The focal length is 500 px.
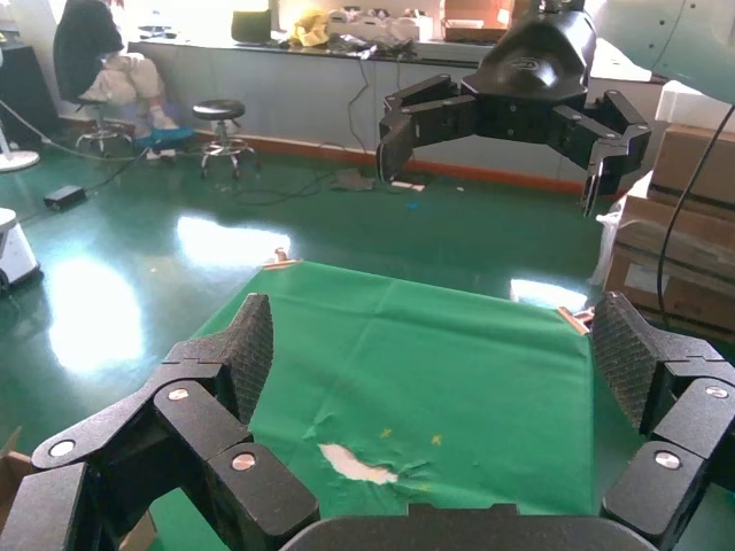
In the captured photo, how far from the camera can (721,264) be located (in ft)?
6.649

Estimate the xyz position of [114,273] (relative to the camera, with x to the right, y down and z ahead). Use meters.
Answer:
(-1.311, -0.008, 2.691)

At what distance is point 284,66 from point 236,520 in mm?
3951

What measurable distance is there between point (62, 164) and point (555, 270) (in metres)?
3.665

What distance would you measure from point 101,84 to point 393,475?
4.291 meters

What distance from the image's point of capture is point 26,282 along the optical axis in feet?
8.620

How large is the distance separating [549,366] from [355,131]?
3260 millimetres

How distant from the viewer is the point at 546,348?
765mm

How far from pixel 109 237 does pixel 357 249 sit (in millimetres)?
1454

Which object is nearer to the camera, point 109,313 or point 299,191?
point 109,313

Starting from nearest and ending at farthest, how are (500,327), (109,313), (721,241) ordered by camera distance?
(500,327) < (721,241) < (109,313)

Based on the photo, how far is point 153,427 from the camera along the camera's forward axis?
0.106 metres

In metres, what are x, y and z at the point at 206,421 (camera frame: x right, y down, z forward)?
(-0.031, 0.028, 0.099)

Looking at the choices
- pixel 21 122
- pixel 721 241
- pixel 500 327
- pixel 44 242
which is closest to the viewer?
pixel 500 327

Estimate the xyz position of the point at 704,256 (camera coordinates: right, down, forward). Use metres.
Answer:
(1.462, -0.083, 2.054)

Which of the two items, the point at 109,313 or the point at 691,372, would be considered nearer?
the point at 691,372

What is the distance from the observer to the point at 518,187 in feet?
11.549

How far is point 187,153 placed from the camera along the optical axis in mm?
4087

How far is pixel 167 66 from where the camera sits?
4.028m

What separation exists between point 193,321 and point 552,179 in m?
2.506

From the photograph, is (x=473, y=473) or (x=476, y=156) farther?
(x=476, y=156)

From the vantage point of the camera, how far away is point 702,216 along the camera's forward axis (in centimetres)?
197.7

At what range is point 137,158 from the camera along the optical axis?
4021 millimetres
